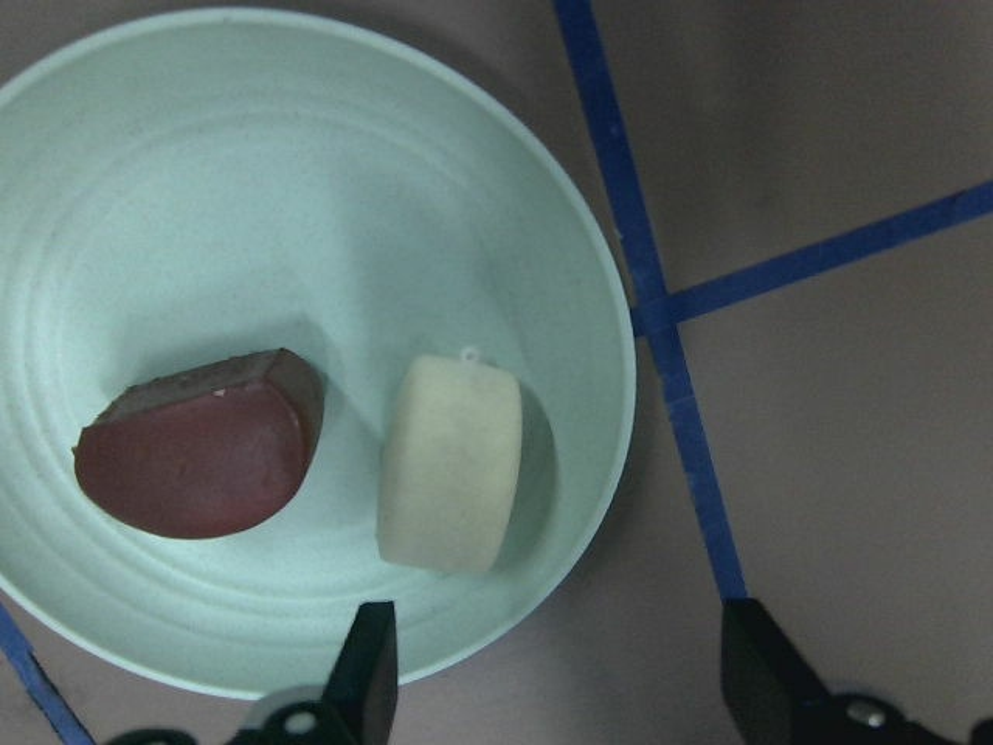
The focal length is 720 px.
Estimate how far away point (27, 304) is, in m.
0.201
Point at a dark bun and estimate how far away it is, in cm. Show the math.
Location: (193, 461)
Edge pixels: (183, 373), (228, 534)
Span in pixels = sqrt((228 - 183)^2 + (534 - 373)^2) = 167 px
Physical span ≈ 4.7 cm
Distance = focal length * physical span / span in pixels = 720 * 4.7 / 167 = 20.3 cm
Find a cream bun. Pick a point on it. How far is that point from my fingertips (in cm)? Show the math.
Where the fingertips would meet: at (556, 632), depth ≈ 16.0 cm
Cream bun: at (455, 461), depth ≈ 20.9 cm
Ahead = object depth - fingertip depth = 20.9 - 16.0 = 4.9 cm
Right of the fingertips ≈ -2.6 cm
Down from the fingertips ≈ -3.2 cm
Straight-line distance = sqrt(ahead^2 + right^2 + down^2) = sqrt(4.9^2 + (-2.6)^2 + (-3.2)^2) = 6.4 cm
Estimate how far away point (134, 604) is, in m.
0.225
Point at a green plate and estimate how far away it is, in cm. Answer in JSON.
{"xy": [311, 138], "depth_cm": 19.6}
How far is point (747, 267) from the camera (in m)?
0.223
